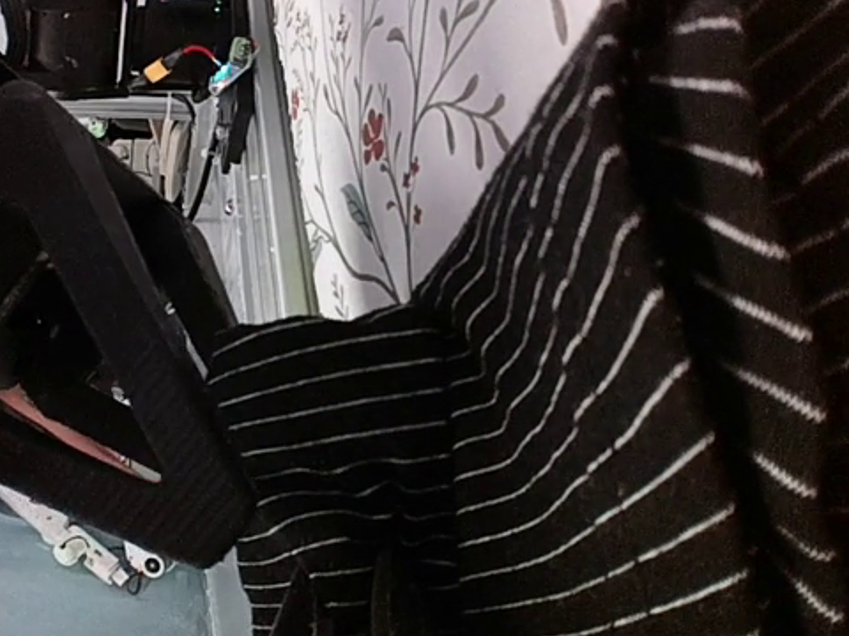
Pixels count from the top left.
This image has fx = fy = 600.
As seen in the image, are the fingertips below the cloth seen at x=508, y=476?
yes

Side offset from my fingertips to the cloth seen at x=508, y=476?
right by 2.1cm

